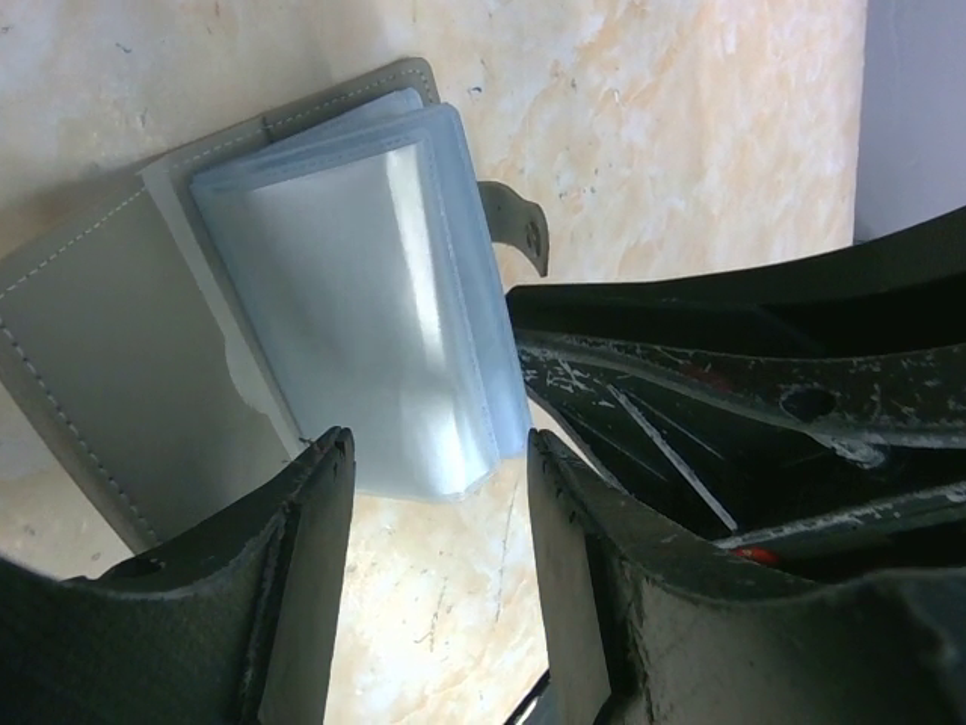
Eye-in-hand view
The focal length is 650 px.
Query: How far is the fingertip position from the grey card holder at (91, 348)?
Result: 7.6 centimeters
